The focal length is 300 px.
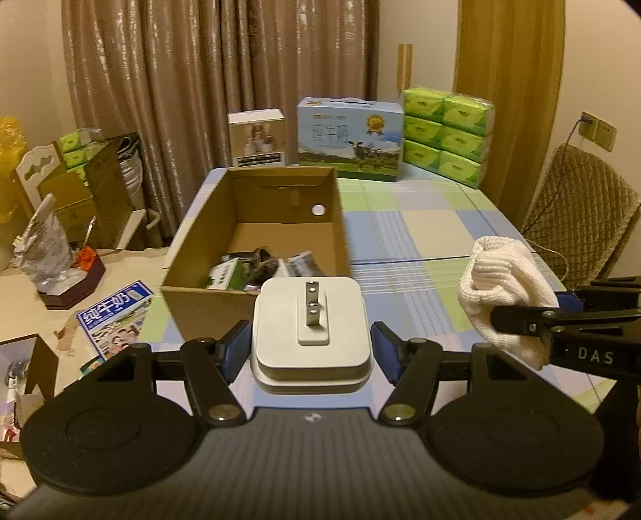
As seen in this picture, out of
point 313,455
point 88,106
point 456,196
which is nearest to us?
point 313,455

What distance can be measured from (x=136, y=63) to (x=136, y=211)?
0.836 metres

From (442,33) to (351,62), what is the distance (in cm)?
77.3

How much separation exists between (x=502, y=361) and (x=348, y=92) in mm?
1709

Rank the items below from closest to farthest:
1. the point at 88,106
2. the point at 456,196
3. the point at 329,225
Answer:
the point at 329,225 → the point at 456,196 → the point at 88,106

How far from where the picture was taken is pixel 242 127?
656mm

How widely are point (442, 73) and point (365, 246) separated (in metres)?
0.692

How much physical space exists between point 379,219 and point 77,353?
91.0 centimetres

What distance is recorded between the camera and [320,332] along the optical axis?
134mm

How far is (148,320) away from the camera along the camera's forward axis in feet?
1.385

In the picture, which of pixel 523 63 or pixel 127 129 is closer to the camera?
pixel 523 63

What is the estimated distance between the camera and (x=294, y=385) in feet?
0.414

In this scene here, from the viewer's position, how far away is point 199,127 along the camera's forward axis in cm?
150.4

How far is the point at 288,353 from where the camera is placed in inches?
5.05

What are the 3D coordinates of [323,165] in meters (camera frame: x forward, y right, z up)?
(0.795, 0.030, 0.243)

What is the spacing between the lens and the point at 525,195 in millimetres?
1015

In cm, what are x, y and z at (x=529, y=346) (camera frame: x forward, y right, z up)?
(15.1, 14.2, -6.1)

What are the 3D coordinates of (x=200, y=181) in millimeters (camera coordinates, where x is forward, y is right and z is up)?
(1723, -693, 452)

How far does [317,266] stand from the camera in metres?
0.512

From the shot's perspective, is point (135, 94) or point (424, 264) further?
point (135, 94)

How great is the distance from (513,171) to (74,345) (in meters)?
1.637

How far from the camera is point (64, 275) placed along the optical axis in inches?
30.28
